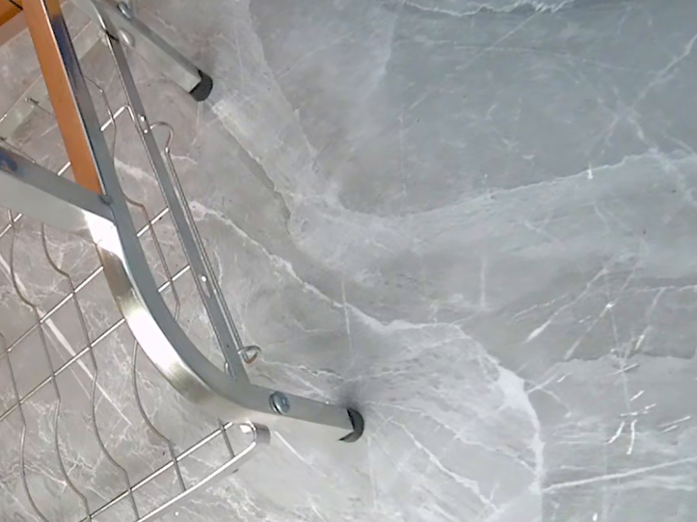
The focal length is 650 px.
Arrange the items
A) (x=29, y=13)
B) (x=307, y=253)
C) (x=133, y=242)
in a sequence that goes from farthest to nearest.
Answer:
(x=307, y=253) → (x=29, y=13) → (x=133, y=242)

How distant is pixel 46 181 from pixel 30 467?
0.984 ft

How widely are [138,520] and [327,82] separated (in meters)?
0.268

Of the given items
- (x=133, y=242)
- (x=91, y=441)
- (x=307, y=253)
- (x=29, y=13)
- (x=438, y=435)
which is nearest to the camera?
(x=133, y=242)

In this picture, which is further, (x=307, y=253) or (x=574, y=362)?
(x=307, y=253)

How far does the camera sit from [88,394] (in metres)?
0.411

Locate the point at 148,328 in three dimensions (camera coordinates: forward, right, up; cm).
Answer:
(21.8, -7.1, -2.2)

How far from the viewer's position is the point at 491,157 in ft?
1.124

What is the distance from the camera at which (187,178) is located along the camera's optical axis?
0.419m

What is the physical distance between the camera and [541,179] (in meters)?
0.331

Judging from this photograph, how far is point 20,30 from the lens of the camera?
555 millimetres

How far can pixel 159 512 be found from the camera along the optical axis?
36.6 centimetres

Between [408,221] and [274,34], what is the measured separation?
0.487ft

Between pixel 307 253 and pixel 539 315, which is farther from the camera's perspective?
pixel 307 253

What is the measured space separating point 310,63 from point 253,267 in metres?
0.115

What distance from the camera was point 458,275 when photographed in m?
0.334

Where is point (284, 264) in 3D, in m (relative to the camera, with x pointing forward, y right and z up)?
(0.373, -0.039, -0.003)

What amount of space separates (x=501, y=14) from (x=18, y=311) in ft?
1.201

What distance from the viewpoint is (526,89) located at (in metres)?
0.344

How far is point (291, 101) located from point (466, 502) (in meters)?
0.230

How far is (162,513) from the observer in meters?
0.365

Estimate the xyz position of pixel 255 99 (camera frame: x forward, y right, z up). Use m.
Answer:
(0.410, -0.060, 0.090)

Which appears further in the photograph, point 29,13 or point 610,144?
point 610,144
